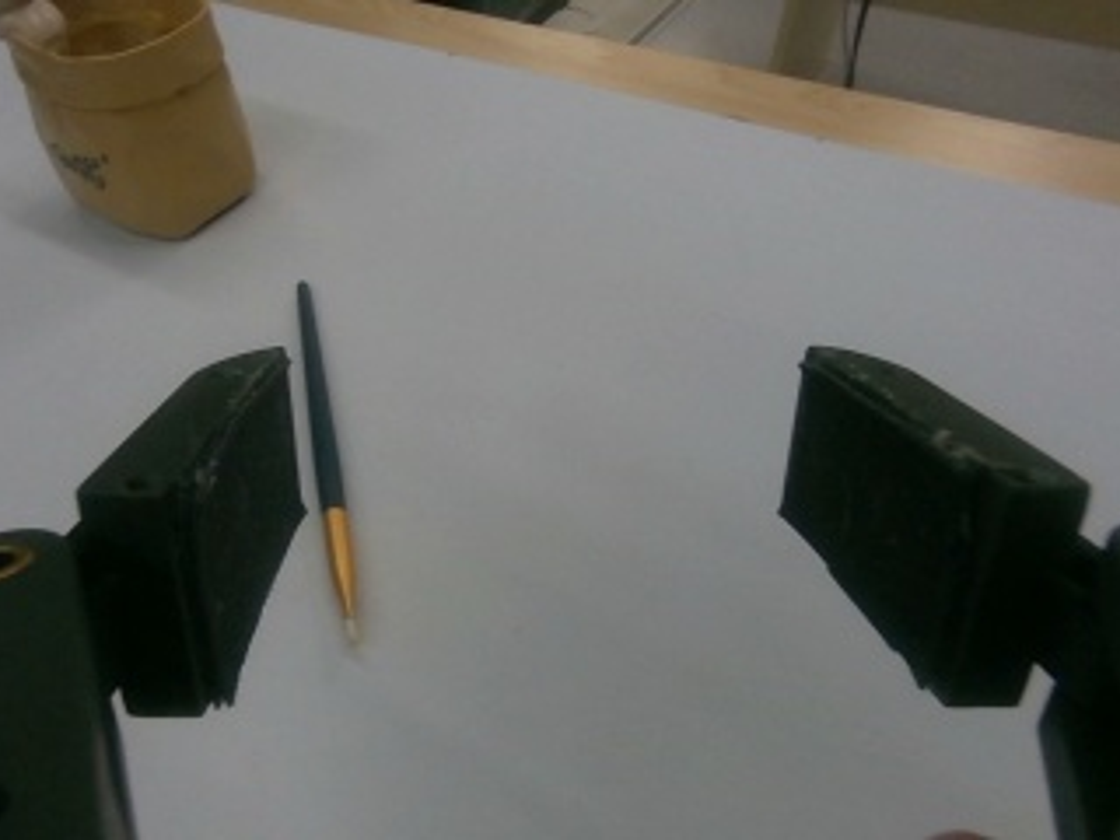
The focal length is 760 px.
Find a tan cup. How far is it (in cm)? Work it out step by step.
Pixel: (141, 131)
Edges: (44, 143), (227, 84)
Size in the image = √((227 - 44)² + (143 - 84)²) = 192 px
True size ≈ 7.4 cm
Distance from the camera = focal length × true size / size in the image = 760 × 7.4 / 192 = 29.3 cm
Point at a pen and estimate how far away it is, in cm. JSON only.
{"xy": [316, 393], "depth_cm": 25.2}
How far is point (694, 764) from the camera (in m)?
0.176
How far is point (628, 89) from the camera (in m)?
0.433
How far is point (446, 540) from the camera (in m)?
0.219
